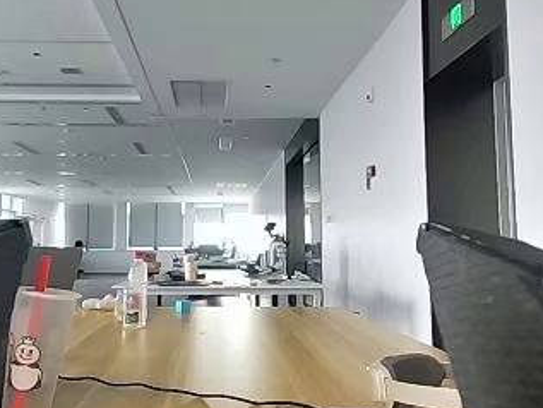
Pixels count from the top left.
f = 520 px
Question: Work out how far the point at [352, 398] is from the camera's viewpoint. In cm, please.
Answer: 78.4

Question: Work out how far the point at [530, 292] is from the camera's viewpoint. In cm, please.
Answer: 6.8

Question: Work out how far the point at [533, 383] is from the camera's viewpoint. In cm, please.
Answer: 6.8

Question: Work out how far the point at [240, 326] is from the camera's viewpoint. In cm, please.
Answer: 144.1

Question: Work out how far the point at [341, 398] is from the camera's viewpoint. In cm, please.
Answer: 78.4

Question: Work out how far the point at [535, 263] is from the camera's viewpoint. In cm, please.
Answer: 7.1

